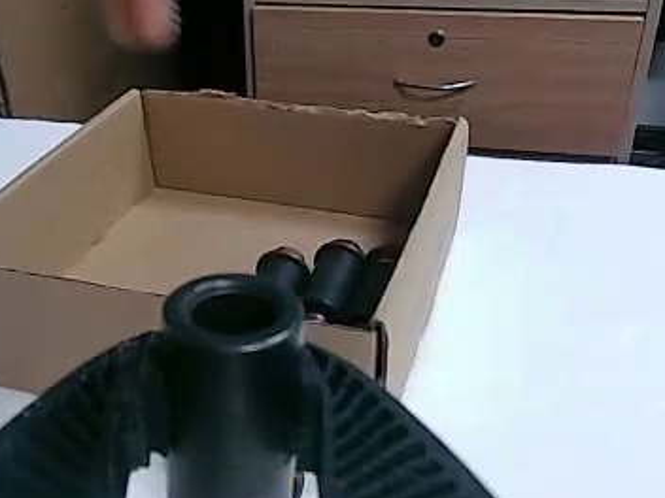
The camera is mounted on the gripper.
is the cardboard box near (108, 323) further away than 20 centimetres from cam Answer: Yes
So which is further, the upright sleeve near (233, 444) or the table near (620, 349)? Answer: The table
How far away from the viewer does point (40, 312) sit? Don't use digits. Answer: Thirty-one centimetres
How far apart are the upright sleeve near (233, 444) and point (44, 85) in real space, point to point? Don't use digits. Answer: One hundred sixty centimetres
